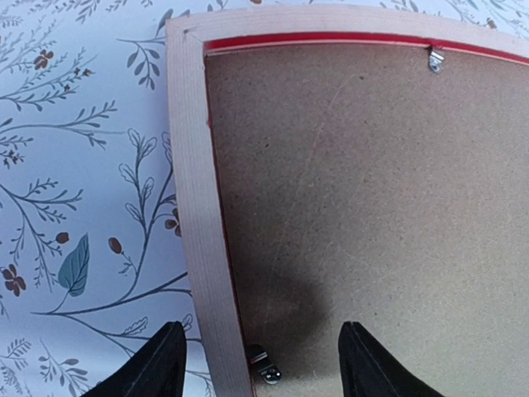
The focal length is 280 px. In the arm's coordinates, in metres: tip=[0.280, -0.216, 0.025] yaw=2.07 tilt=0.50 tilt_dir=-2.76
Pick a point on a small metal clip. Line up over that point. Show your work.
Small metal clip: at (258, 357)
Going straight down, the gripper lands at: (259, 316)
Offset right in the image ≈ -0.001 m
Offset up in the image ≈ -0.021 m
Image right, in the arm's axes = (cos(yaw), sin(yaw)) = (cos(2.07), sin(2.07)) = (-0.479, 0.878)
Image up, in the arm's axes = (-sin(yaw), cos(yaw)) = (-0.878, -0.479)
Move = offset right × image right + offset up × image up = -0.001 × (-0.479, 0.878) + (-0.021) × (-0.878, -0.479) = (0.019, 0.009) m
Target = tip + move = (0.280, -0.216) + (0.019, 0.009) = (0.299, -0.207) m
Distance to move = √(0.019² + 0.009²) = 0.021 m
Lined up before moving (within 0.02 m)? 0.021 ≥ 0.02, so no
